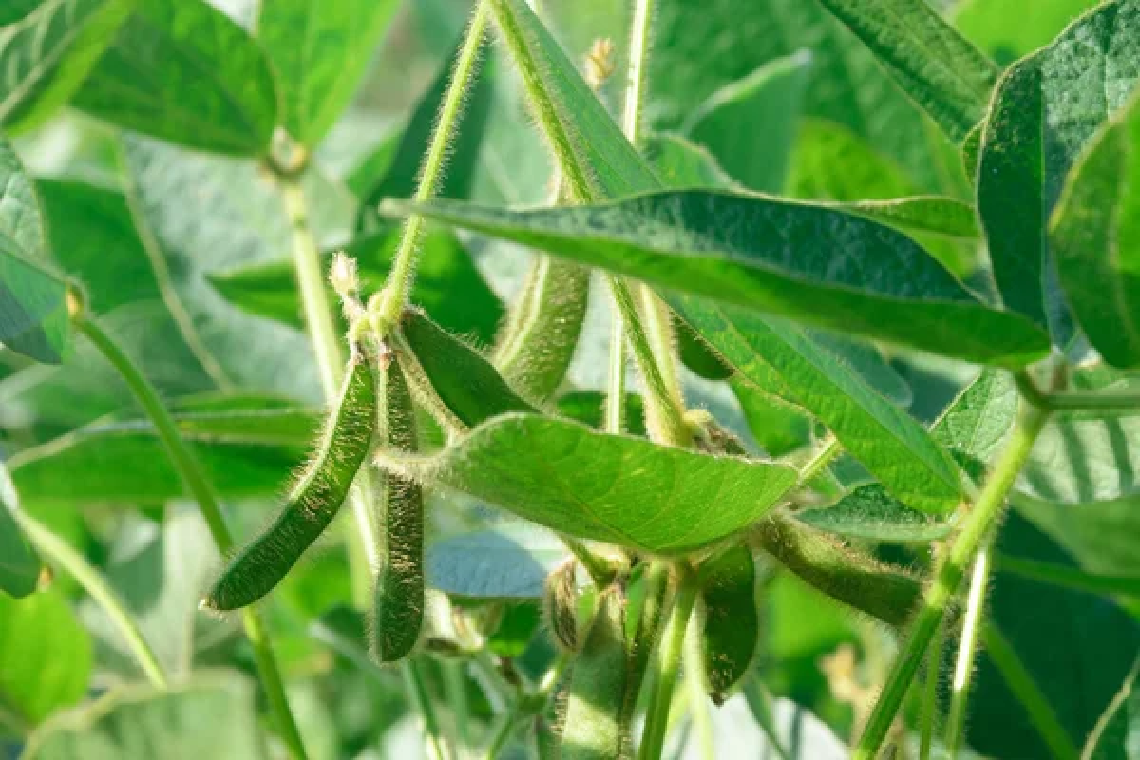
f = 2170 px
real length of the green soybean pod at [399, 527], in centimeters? 4.9 cm
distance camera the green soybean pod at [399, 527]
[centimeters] 34.9 cm
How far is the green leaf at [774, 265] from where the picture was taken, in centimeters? 28.8 cm
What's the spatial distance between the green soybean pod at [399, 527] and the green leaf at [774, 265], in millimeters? 91 mm
